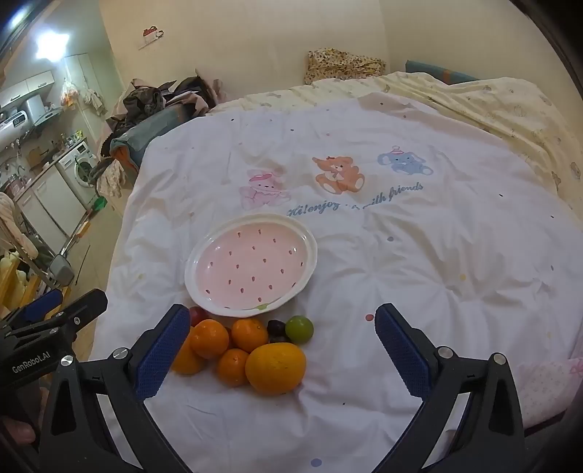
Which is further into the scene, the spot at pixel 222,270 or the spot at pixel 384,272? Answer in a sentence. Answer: The spot at pixel 222,270 is more distant.
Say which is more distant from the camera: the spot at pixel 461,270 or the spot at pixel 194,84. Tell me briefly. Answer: The spot at pixel 194,84, by depth.
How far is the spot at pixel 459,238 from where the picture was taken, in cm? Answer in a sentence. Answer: That's 25.8 centimetres.
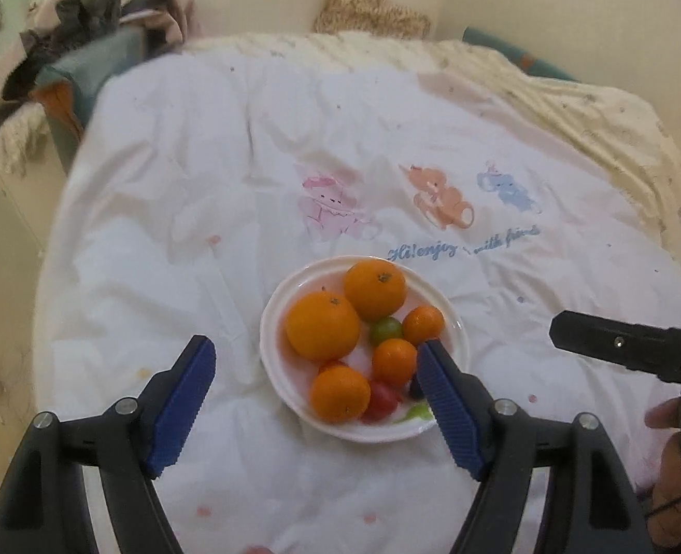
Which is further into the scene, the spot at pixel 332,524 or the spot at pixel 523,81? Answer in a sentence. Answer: The spot at pixel 523,81 is more distant.
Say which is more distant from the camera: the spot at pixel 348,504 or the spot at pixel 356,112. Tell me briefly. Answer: The spot at pixel 356,112, by depth.
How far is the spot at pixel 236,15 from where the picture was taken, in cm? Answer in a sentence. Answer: That's 101.4 centimetres.
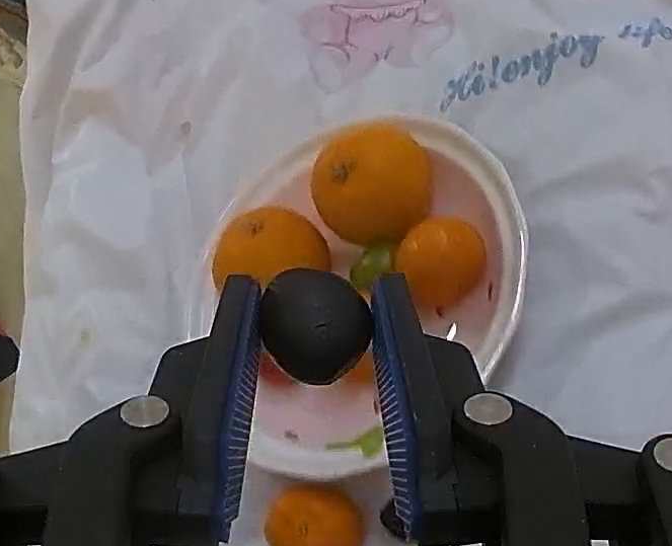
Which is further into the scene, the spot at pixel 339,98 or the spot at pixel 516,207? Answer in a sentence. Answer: The spot at pixel 339,98 is more distant.
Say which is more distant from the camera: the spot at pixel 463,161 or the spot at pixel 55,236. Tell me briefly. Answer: The spot at pixel 55,236, by depth.
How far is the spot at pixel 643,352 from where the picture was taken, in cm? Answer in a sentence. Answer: That's 23.4 centimetres.
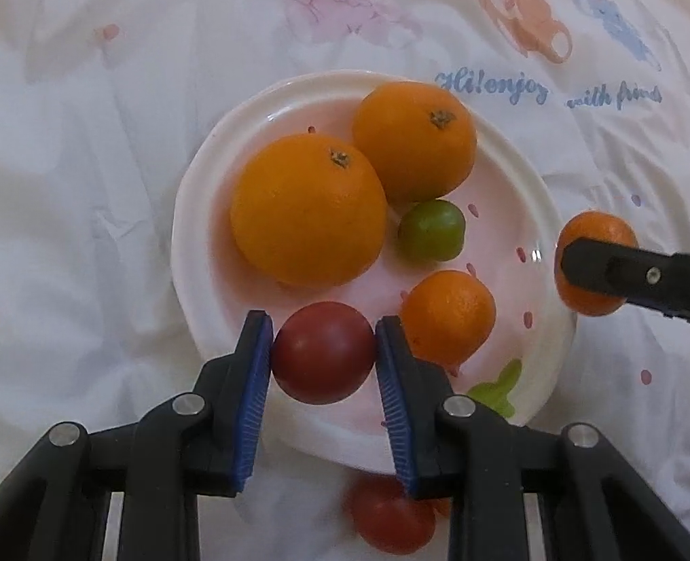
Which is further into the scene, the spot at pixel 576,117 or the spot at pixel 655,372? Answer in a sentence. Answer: The spot at pixel 576,117 is more distant.
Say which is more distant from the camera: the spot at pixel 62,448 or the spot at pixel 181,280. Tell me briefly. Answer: The spot at pixel 181,280, by depth.
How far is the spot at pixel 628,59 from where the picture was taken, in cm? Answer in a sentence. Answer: That's 29.3 centimetres.
